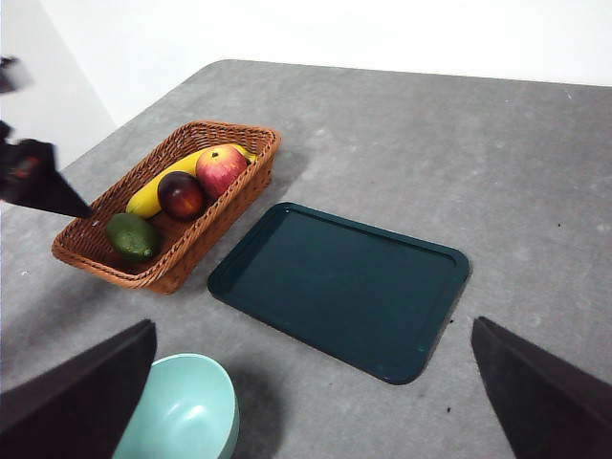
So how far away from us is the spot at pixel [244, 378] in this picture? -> about 42.5 cm
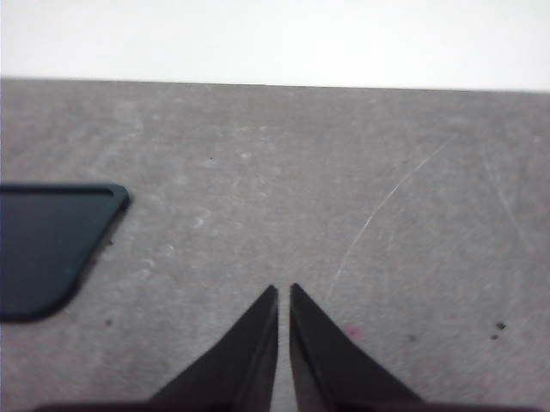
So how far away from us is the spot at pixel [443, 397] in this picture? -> about 22.0 cm
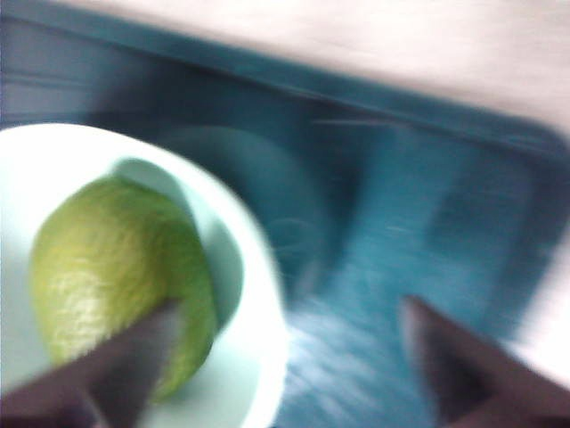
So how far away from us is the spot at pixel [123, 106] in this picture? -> about 16.2 cm
